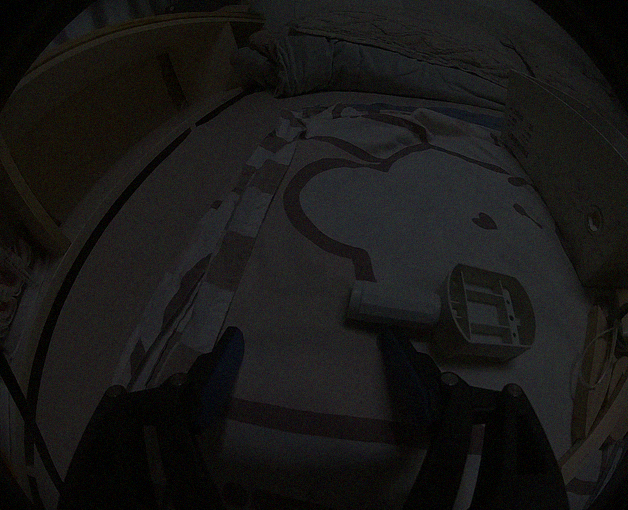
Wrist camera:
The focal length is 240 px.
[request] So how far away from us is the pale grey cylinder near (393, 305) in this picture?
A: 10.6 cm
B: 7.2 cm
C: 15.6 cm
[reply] A
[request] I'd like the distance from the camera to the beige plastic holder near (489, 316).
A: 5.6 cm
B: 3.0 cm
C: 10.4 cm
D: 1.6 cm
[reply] C
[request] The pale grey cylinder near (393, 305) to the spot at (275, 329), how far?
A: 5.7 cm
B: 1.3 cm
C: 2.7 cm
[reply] A
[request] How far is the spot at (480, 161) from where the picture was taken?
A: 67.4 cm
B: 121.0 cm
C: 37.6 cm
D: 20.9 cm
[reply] D
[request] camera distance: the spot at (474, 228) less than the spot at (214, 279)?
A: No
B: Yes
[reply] A
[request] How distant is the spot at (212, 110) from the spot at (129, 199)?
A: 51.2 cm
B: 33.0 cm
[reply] B
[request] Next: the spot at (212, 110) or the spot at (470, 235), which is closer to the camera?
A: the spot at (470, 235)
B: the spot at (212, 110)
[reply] A
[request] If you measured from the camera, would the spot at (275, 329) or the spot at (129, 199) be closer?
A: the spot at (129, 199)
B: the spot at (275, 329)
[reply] B
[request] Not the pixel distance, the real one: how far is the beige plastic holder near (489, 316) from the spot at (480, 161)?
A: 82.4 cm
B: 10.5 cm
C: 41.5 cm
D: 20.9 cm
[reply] D
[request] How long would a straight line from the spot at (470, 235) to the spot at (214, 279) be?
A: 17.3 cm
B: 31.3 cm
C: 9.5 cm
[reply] A
